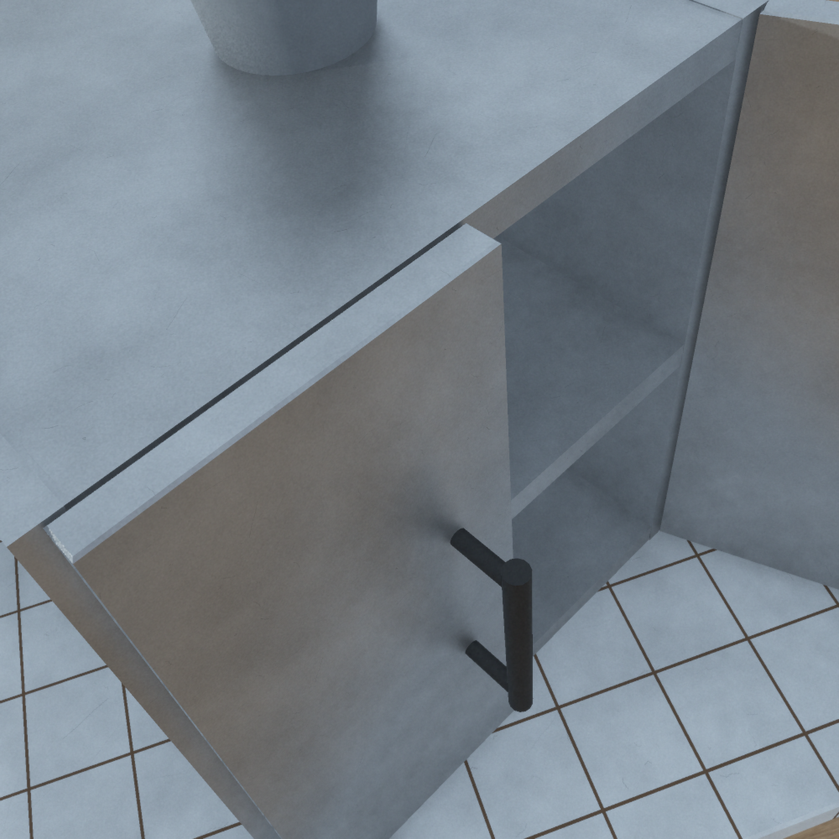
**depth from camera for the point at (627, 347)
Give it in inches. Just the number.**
18.0

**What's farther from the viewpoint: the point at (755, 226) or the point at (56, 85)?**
point at (755, 226)

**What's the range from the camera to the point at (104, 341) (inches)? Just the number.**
10.1

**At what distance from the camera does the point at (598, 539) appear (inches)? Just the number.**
22.8

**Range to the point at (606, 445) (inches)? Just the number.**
22.2

